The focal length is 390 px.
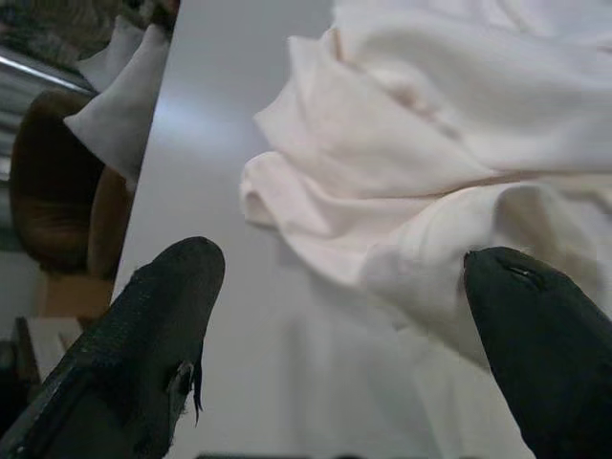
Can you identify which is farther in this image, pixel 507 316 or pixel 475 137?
pixel 475 137

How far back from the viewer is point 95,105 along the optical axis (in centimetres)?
106.4

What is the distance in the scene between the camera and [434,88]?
122mm

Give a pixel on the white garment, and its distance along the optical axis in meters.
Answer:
(430, 171), 0.122 meters

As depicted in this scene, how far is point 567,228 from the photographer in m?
0.103

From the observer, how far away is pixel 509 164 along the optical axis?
10.6cm

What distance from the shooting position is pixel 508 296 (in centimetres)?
8.2

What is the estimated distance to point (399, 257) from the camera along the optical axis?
11.9 centimetres

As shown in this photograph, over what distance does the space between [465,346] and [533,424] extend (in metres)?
0.033

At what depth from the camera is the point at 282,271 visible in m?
0.276

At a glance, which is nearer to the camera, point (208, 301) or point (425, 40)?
point (208, 301)

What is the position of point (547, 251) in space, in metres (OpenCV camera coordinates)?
(0.064, 0.006, 0.104)

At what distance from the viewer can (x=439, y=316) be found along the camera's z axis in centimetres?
10.8

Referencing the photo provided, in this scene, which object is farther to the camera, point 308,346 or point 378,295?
point 308,346

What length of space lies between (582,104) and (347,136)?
0.073 m

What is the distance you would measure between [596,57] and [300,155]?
0.349ft

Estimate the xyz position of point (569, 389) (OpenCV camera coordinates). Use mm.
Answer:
(44, 27, 65)
